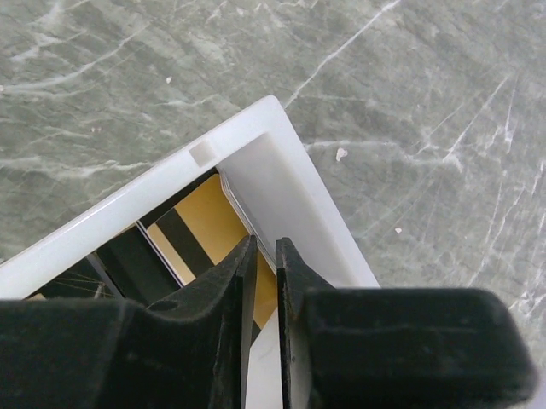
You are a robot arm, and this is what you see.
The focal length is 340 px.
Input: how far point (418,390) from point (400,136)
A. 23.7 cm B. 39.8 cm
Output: A
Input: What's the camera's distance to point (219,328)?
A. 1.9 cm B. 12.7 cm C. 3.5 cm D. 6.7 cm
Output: D
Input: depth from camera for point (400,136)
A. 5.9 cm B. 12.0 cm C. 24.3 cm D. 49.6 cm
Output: C
